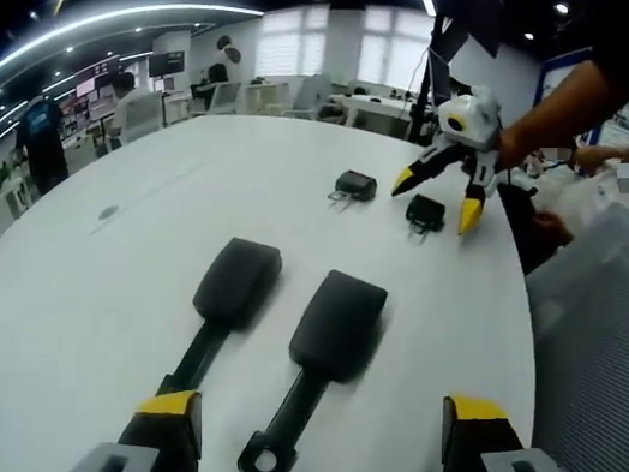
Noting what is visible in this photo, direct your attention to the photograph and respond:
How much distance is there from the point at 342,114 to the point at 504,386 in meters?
3.103

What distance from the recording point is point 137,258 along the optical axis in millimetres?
243

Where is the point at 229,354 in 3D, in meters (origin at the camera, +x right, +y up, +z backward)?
(-0.064, -0.086, -0.166)

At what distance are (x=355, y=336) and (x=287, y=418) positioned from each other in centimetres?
7.0

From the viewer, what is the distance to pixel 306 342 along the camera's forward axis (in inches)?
6.10

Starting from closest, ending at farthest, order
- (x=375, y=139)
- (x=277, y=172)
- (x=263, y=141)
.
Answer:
(x=277, y=172) → (x=263, y=141) → (x=375, y=139)

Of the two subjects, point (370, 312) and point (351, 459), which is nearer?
point (351, 459)

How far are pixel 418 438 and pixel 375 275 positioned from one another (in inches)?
6.16

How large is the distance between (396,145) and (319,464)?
71.7 cm

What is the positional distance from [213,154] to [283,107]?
9.559ft

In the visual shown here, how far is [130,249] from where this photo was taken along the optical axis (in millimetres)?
256

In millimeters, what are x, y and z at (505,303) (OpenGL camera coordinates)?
(218, -66, -222)

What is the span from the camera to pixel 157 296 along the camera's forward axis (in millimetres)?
204

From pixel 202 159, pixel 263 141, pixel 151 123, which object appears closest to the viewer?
pixel 202 159

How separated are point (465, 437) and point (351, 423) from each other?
9.7 centimetres

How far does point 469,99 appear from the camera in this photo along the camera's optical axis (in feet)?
0.850

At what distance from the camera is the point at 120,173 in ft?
1.547

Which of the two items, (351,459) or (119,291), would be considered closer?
(351,459)

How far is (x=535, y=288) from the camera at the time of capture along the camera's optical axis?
0.233m

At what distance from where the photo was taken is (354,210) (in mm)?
340

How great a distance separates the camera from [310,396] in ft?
0.462

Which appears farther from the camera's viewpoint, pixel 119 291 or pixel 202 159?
pixel 202 159

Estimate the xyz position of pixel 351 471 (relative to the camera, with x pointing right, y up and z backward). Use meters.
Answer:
(0.022, -0.139, -0.103)
